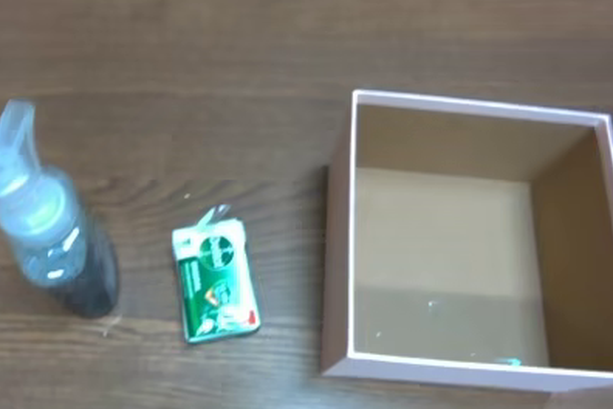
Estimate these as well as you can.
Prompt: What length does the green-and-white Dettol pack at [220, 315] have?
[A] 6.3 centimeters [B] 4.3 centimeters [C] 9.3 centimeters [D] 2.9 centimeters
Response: C

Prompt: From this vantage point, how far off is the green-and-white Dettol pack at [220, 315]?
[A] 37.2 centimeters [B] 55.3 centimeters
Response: A

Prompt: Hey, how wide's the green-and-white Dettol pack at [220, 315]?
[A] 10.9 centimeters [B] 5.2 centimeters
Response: B

